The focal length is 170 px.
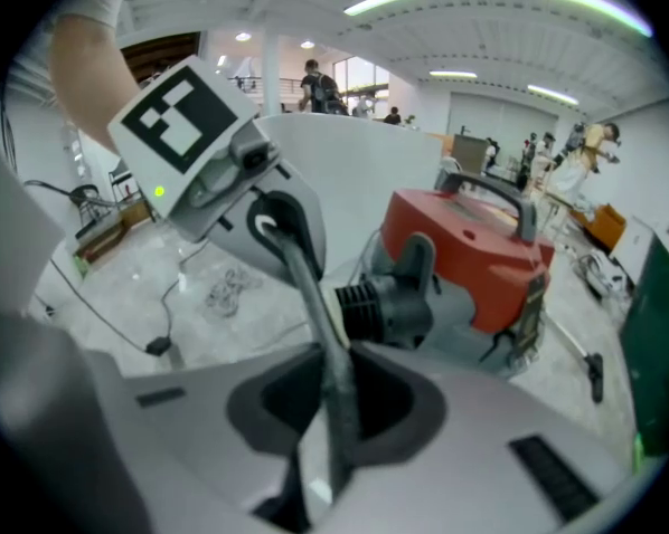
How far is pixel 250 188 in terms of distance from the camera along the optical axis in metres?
0.120

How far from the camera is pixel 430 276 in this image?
11.4cm

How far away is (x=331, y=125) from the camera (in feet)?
1.258

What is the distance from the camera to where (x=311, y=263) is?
0.512 ft

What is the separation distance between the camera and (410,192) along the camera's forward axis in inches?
7.21

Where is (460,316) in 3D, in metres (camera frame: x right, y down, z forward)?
(0.105, 0.043, 0.118)

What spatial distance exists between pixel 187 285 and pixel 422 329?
0.962m

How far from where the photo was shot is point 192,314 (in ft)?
1.823

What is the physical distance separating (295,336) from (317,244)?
449mm

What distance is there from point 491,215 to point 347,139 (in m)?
0.466

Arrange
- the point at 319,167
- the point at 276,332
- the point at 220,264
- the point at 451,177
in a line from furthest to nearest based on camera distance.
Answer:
the point at 220,264, the point at 276,332, the point at 319,167, the point at 451,177

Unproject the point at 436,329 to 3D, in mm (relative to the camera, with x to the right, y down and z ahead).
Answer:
(85, 53, 124)

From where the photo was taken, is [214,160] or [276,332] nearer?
[214,160]

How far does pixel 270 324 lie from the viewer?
54.4cm

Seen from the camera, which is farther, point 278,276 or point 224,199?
point 278,276

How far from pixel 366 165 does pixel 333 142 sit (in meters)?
0.187

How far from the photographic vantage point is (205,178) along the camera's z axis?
0.088 meters

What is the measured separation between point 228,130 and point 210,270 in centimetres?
88.7

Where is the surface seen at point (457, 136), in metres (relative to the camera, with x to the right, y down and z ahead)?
(1.718, -1.823, 1.655)

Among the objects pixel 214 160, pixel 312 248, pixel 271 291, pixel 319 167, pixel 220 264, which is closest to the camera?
pixel 214 160

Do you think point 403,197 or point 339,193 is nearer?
point 403,197

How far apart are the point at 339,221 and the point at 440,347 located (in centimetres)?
54.0

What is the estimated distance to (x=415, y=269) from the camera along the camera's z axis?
0.422ft
